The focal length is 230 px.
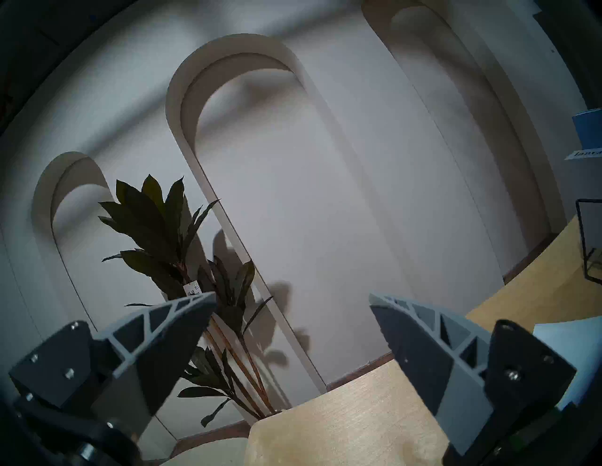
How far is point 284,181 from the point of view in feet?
4.486

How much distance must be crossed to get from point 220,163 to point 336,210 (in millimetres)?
760

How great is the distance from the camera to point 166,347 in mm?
77

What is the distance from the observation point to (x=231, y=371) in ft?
3.365

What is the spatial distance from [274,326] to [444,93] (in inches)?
71.68

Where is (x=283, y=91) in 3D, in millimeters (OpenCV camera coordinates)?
(-71, -858, 1339)

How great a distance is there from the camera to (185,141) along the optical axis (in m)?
1.299

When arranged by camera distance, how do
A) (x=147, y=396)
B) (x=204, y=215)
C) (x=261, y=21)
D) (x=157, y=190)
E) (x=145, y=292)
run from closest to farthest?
(x=147, y=396) < (x=157, y=190) < (x=204, y=215) < (x=261, y=21) < (x=145, y=292)

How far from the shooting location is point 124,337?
0.231ft

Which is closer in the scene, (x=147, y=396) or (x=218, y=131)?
(x=147, y=396)

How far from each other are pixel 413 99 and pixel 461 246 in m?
0.860

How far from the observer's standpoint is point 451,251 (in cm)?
119.5

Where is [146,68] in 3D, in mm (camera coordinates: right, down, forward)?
(-886, -969, 1152)

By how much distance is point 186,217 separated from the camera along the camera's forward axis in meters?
1.182

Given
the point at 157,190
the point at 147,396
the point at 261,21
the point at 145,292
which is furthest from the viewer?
the point at 145,292

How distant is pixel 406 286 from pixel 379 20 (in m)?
1.816

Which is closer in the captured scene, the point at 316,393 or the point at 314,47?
the point at 314,47

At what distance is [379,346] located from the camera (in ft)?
4.607

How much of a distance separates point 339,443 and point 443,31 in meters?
2.301

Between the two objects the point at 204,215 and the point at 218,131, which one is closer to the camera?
the point at 204,215

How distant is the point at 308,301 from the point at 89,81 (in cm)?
204.3

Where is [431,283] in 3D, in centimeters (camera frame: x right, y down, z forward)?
(75.6, 29.3, 120.7)

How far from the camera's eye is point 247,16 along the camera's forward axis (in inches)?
44.83
